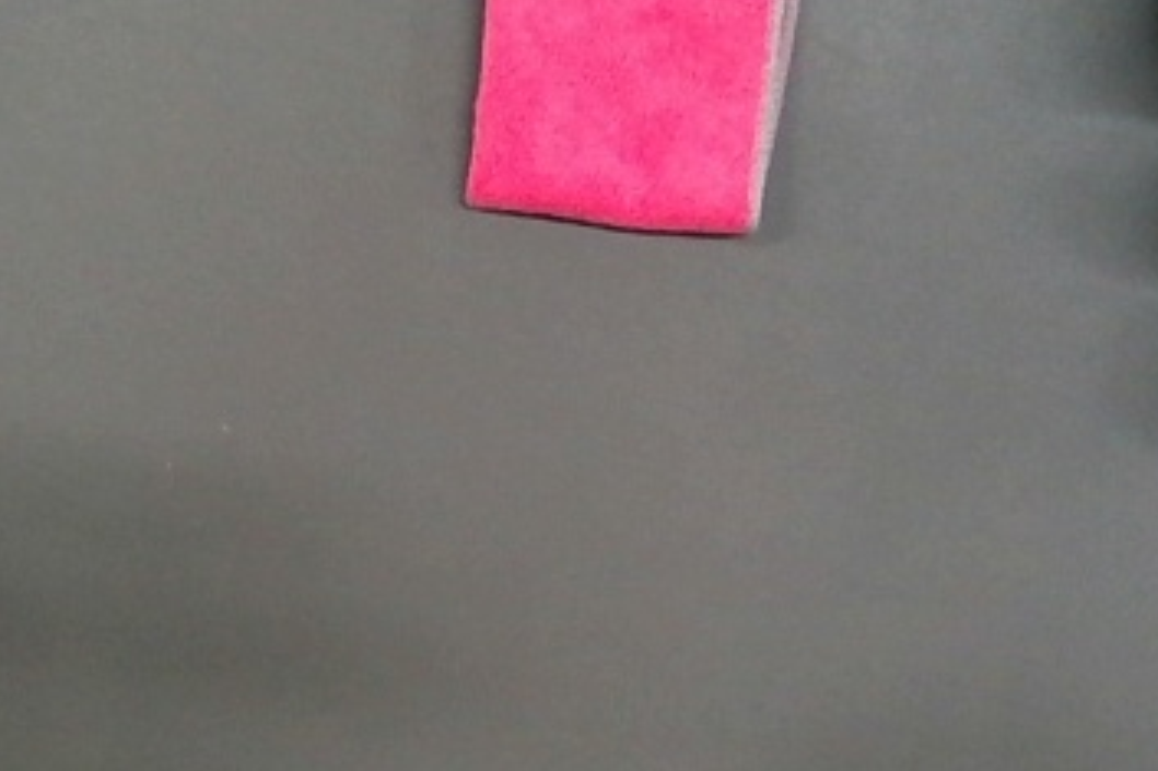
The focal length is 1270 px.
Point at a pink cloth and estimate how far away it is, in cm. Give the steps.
Position in the image: (638, 27)
Opposite edges: (483, 54), (783, 84)
Apparent size = √((783 - 483)² + (84 - 54)²) = 301 px
Actual size ≈ 12.1 cm
Distance from the camera = focal length · actual size / apparent size = 1270 · 12.1 / 301 = 51.1 cm
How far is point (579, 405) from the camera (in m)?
0.552
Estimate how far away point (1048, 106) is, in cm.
50.8
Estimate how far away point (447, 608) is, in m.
0.576
